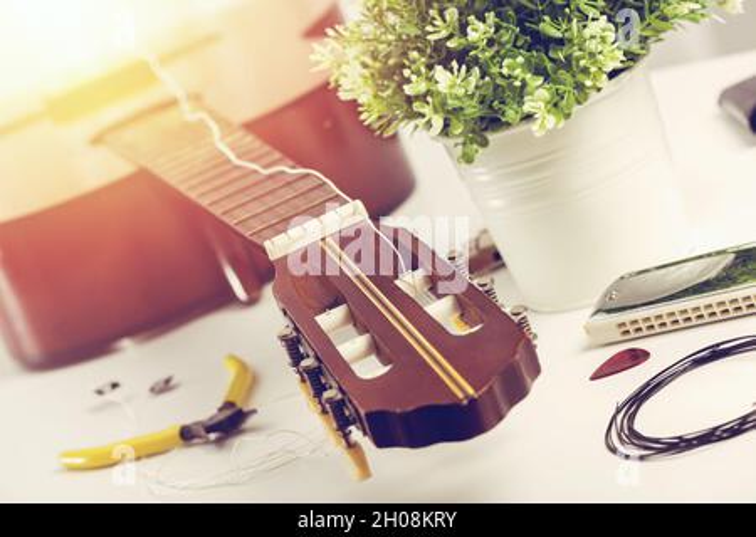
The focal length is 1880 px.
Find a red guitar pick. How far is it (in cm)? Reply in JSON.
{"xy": [620, 363], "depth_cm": 93.4}
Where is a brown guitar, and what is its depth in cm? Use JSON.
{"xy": [343, 294], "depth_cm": 91.4}
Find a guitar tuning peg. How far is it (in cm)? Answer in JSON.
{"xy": [345, 433], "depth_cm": 86.0}
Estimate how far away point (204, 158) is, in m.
1.171
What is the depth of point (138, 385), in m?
1.186
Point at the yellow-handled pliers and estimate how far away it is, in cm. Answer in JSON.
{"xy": [177, 432], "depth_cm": 103.2}
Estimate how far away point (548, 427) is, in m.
0.915
